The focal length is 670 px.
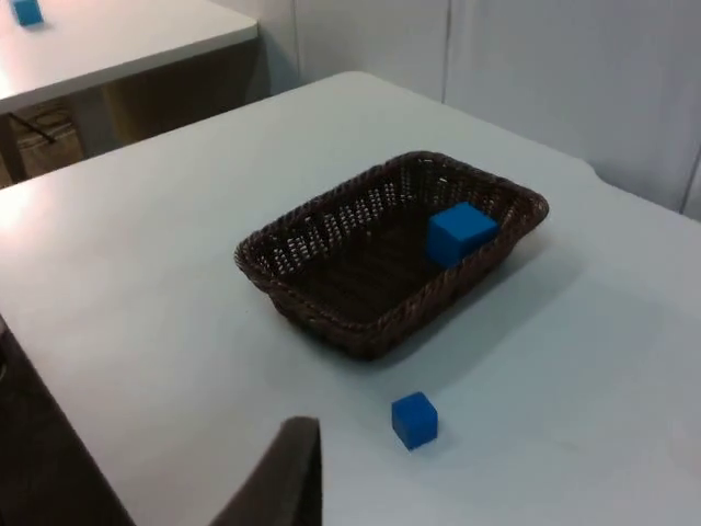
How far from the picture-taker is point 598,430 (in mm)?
540

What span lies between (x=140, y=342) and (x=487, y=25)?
2.051 feet

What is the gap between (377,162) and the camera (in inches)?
35.65

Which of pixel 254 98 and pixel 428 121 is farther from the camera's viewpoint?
pixel 254 98

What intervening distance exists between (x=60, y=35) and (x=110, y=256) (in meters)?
0.80

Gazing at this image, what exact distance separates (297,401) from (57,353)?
0.24 m

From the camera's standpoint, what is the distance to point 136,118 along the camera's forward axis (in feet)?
6.68

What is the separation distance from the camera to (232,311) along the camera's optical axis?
67.1cm

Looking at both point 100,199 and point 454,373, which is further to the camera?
point 100,199

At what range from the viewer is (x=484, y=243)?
662mm

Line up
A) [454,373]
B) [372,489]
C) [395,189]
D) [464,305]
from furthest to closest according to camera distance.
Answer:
[395,189] > [464,305] > [454,373] > [372,489]

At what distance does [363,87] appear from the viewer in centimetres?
111.0

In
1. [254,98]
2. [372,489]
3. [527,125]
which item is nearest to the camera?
[372,489]

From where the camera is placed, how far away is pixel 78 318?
26.46 inches

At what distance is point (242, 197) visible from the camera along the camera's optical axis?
2.768ft

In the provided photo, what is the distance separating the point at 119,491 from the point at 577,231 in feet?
1.79

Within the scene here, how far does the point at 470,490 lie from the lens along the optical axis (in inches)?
19.68

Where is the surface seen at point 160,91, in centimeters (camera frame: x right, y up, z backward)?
(-52.3, 52.8, -186.3)

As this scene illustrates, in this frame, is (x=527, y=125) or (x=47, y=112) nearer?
(x=527, y=125)

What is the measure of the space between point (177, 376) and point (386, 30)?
0.71 meters

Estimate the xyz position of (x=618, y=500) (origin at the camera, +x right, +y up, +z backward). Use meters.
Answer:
(0.195, -0.159, -0.490)

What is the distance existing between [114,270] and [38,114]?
8.211ft

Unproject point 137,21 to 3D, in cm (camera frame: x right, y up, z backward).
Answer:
(-43.7, 53.8, -139.1)
